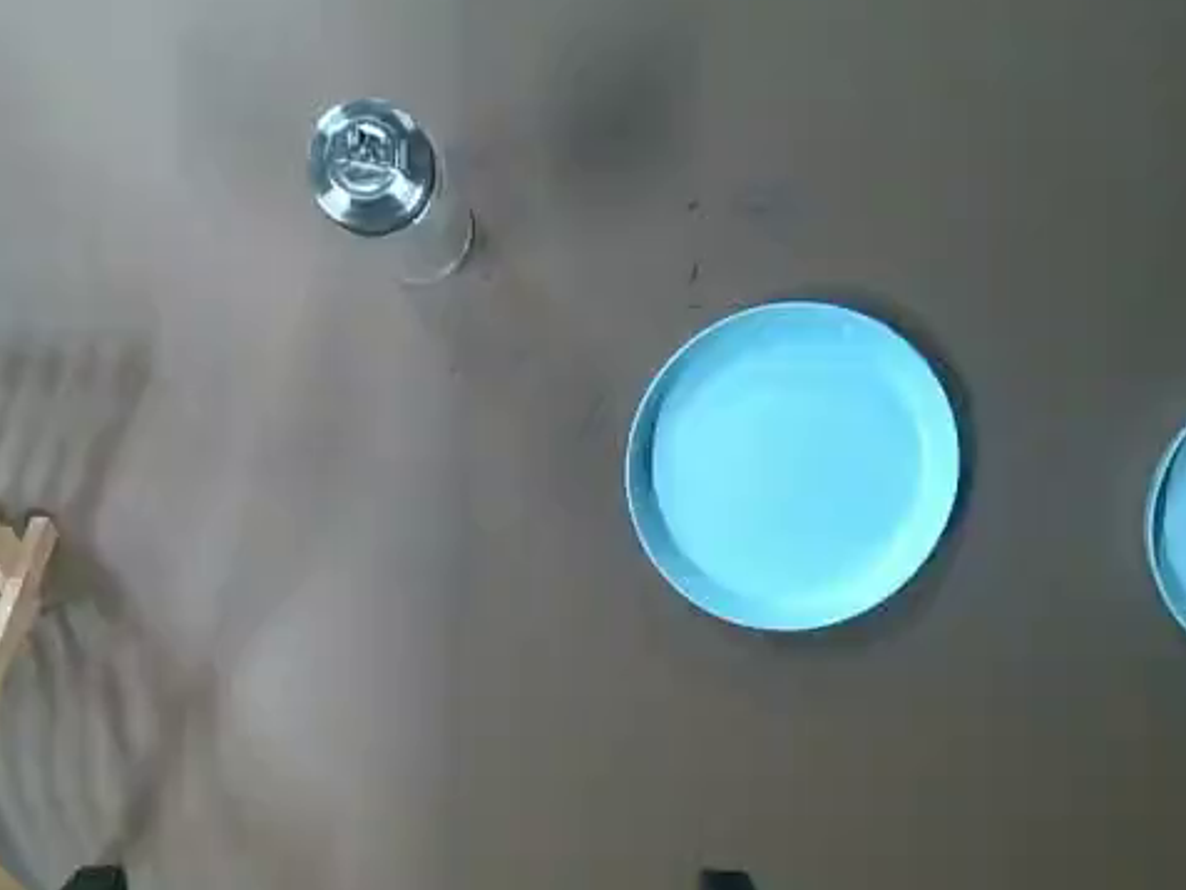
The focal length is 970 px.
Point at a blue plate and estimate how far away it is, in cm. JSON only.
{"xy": [794, 456], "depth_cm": 55.8}
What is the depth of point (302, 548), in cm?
58.5
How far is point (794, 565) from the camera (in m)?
0.566
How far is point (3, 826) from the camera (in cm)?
62.7
